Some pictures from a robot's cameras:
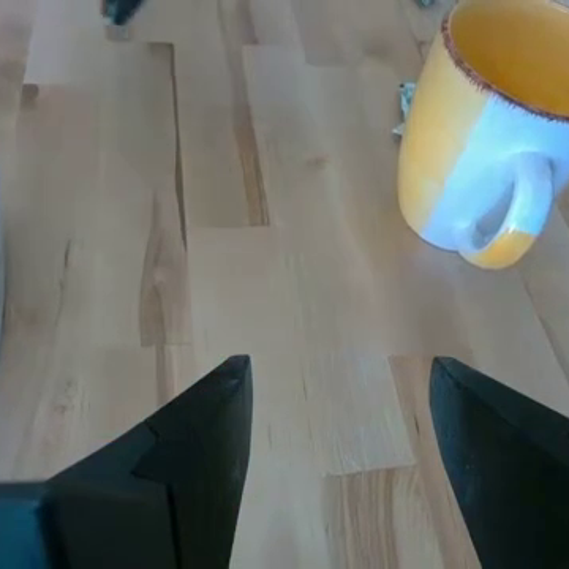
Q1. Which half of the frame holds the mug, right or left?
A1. right

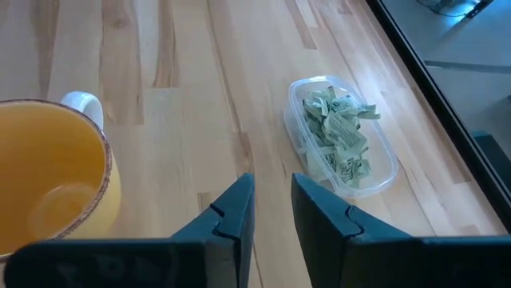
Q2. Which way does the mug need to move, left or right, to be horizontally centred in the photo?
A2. right

